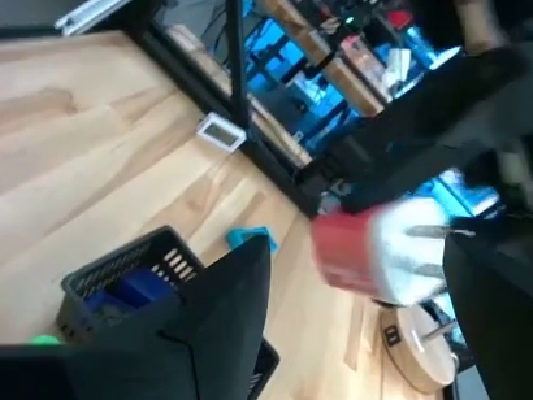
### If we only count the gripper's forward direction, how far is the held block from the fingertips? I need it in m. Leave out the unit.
0.013

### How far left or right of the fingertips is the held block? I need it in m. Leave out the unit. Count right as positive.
+0.004

